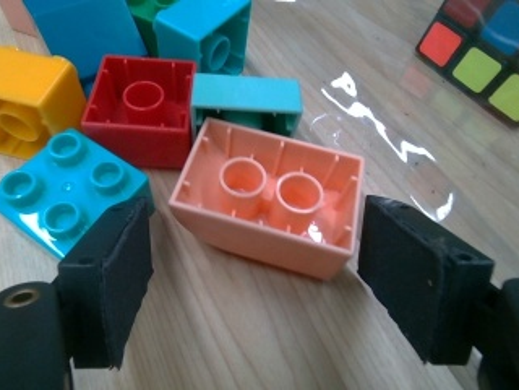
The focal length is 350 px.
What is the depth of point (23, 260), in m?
0.10
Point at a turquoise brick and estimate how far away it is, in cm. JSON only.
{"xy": [65, 199], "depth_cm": 9.4}
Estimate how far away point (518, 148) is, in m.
0.14
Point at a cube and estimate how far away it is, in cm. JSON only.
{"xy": [506, 56], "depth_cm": 13.3}
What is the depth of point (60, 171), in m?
0.10
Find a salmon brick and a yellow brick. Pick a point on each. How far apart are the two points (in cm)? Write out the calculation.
Salmon brick: at (271, 205), depth ≈ 10.0 cm
Yellow brick: at (12, 98), depth ≈ 9.7 cm
Offset across the image ≈ 7.8 cm
Depth offset = 10.0 − 9.7 = 0.3 cm
Total distance = √(offset across the image² + depth offset²) = √(7.8² + 0.3²) = 7.8 cm
